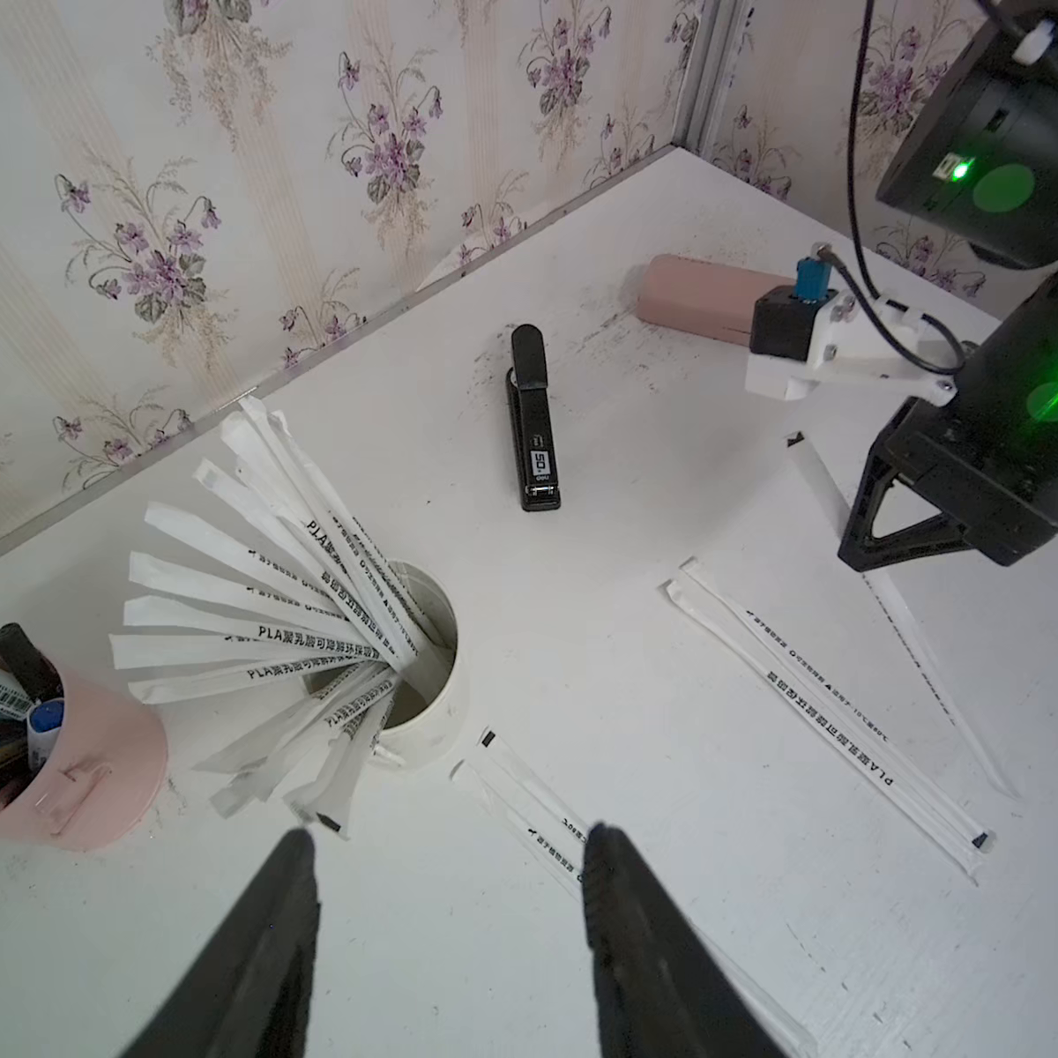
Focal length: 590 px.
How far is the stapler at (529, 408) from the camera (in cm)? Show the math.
Physical size ≈ 15.4 cm
Endpoints: (521, 325), (540, 510)
Apparent size = √((540 − 521)² + (510 − 325)²) = 186 px
Distance = focal length × physical size ÷ apparent size = 590 × 15.4 ÷ 186 = 48.8 cm
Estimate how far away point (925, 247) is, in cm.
64.9
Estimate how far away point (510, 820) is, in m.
0.383
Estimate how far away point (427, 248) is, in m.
0.645
